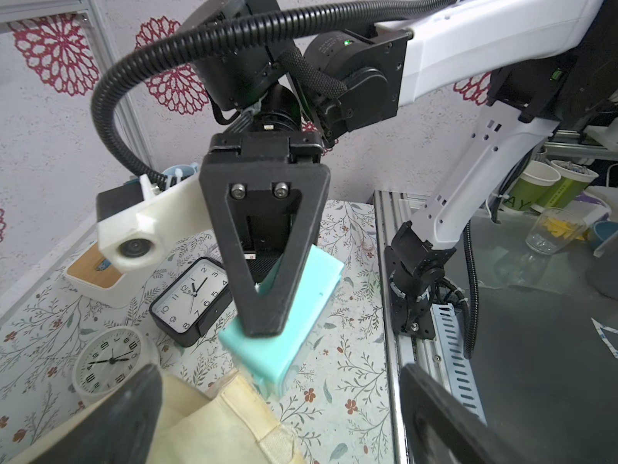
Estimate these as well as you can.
### Is a black-cased clock visible? Answer yes or no.
Yes

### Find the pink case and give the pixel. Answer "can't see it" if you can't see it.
can't see it

### round white clock visible? Answer yes or no.
Yes

